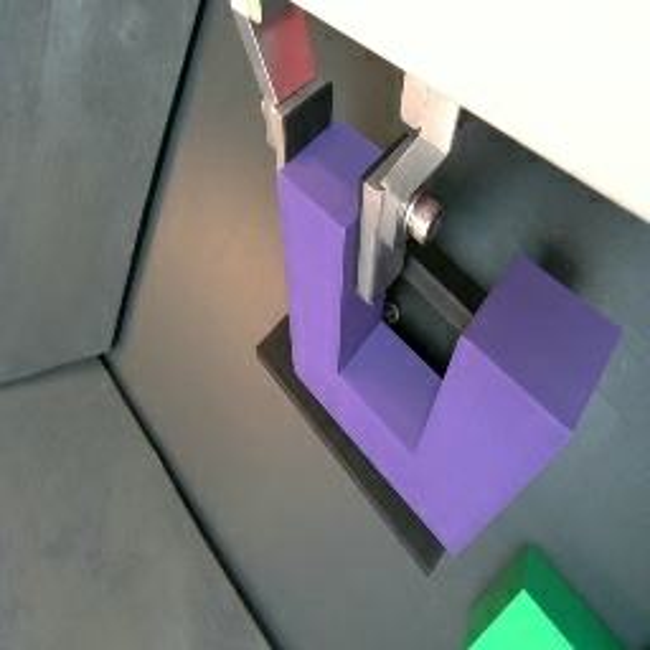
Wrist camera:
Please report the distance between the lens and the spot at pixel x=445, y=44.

70 mm

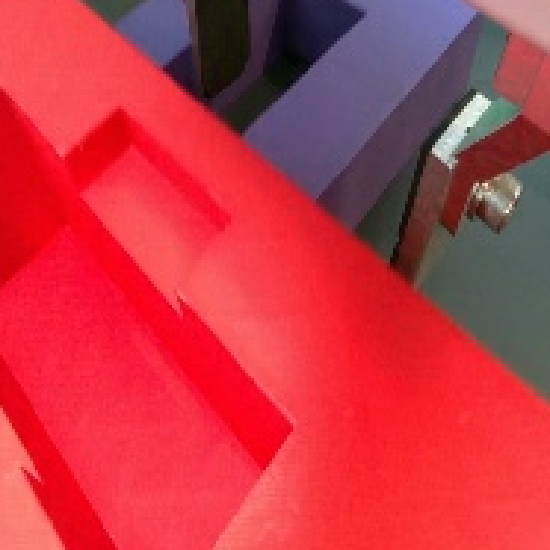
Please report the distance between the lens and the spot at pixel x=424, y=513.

71 mm

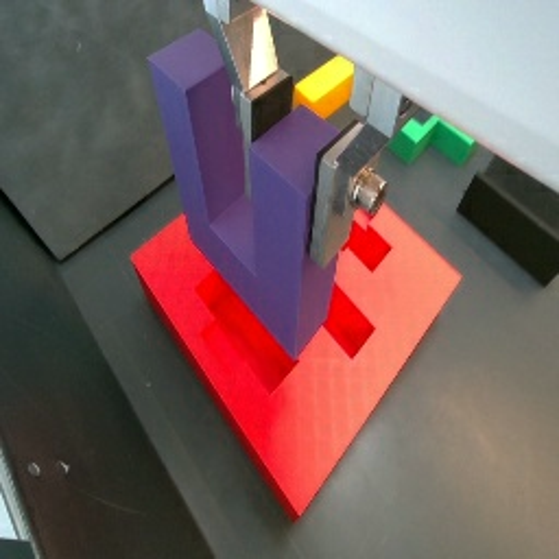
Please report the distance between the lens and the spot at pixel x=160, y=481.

279 mm

